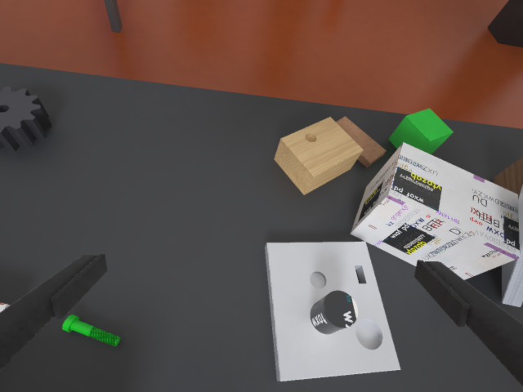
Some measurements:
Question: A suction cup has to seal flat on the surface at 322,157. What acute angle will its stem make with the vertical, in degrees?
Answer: 0°

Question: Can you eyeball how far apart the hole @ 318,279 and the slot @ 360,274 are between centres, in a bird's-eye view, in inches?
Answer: 1.4 inches

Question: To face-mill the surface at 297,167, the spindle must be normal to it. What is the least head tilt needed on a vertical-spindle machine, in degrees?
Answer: 90°

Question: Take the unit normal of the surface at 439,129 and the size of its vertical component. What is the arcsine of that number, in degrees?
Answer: 90°

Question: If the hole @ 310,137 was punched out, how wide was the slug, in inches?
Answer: 0.4 inches

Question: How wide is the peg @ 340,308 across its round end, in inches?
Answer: 0.9 inches

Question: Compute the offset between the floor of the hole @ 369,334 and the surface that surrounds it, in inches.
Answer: 0.2 inches

